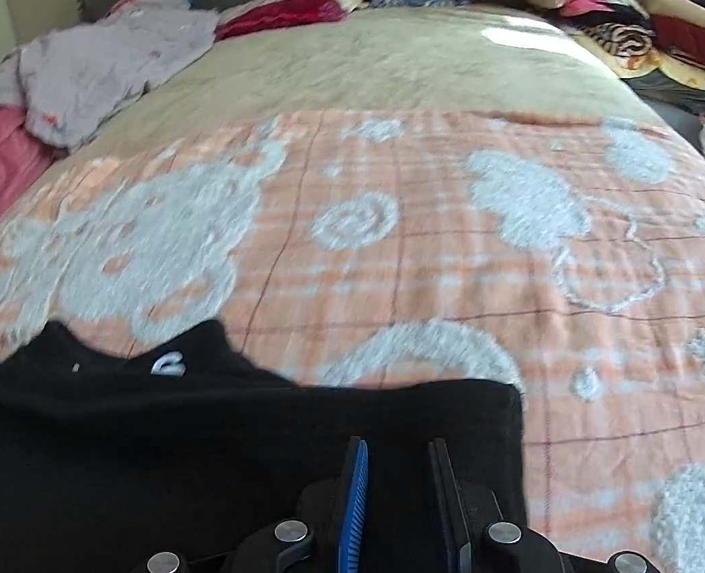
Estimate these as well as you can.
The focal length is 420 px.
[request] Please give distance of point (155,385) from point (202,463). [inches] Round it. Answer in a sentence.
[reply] A straight line from point (155,385) to point (202,463) would be 2 in long.
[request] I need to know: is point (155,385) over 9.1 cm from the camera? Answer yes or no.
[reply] yes
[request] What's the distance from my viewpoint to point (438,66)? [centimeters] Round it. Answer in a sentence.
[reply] Along the camera's viewing axis, point (438,66) is 60 cm out.
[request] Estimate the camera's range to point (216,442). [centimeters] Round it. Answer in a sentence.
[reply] The distance between the lens and point (216,442) is 17 cm.
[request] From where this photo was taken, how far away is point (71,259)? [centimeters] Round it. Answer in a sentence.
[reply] From the viewpoint of this photo, point (71,259) is 33 cm away.
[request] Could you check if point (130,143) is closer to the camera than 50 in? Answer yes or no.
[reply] yes
